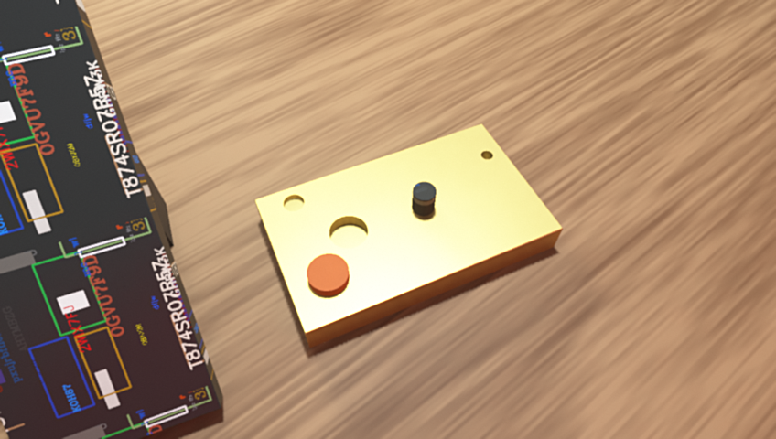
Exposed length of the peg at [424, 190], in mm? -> 17 mm
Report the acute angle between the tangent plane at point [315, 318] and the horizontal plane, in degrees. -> 0 deg
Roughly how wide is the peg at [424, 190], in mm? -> 15 mm
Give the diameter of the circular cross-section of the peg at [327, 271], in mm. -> 25 mm
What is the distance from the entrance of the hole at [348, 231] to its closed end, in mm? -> 9 mm
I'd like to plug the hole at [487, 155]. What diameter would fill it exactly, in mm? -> 8 mm
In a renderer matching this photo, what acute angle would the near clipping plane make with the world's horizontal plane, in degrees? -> 35 deg
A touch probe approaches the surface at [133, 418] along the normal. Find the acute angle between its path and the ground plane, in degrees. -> 47 deg
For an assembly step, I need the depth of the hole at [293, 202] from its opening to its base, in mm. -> 4 mm
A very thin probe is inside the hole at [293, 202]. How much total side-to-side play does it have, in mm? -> 14 mm
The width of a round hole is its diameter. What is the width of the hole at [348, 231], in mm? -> 25 mm
